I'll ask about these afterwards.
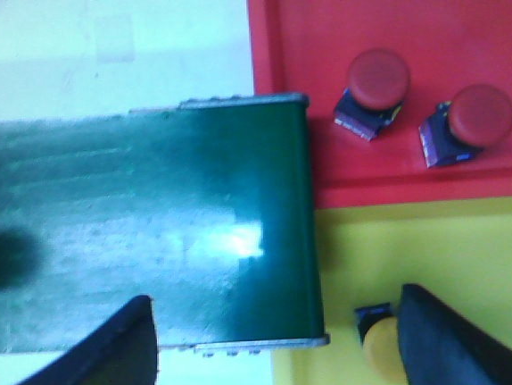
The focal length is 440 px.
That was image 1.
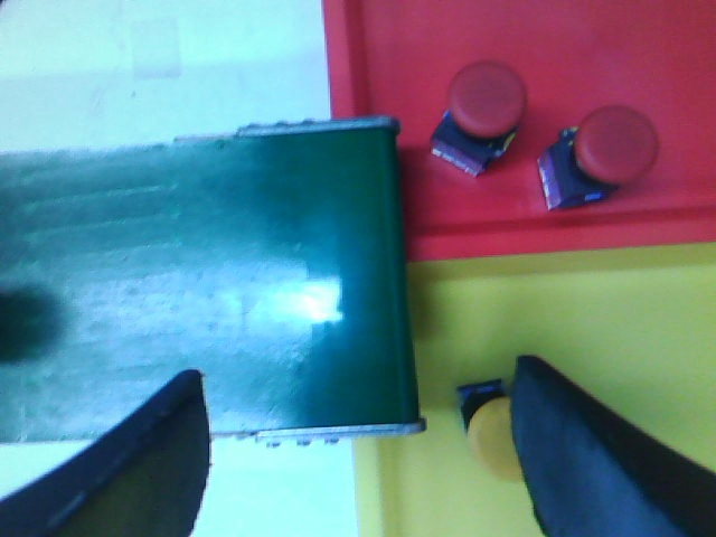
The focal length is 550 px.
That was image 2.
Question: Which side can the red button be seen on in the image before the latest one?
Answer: right

